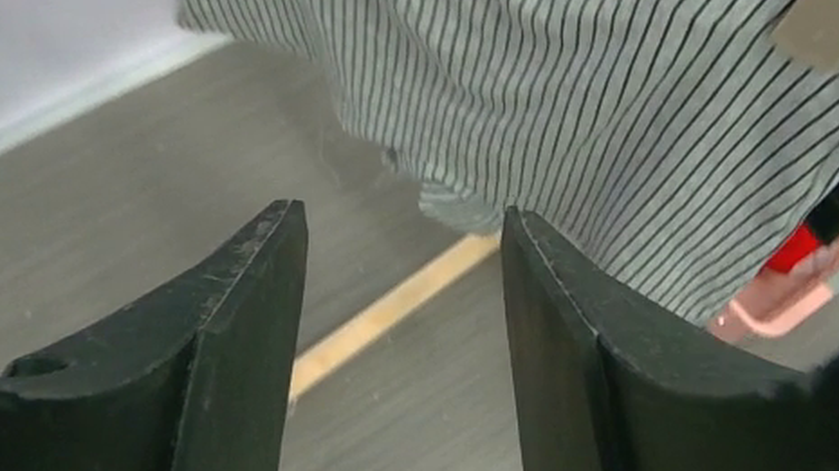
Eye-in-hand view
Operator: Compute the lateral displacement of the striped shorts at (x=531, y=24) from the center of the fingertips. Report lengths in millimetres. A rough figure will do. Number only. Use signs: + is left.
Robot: -47
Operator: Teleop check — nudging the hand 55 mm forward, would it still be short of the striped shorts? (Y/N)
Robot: Y
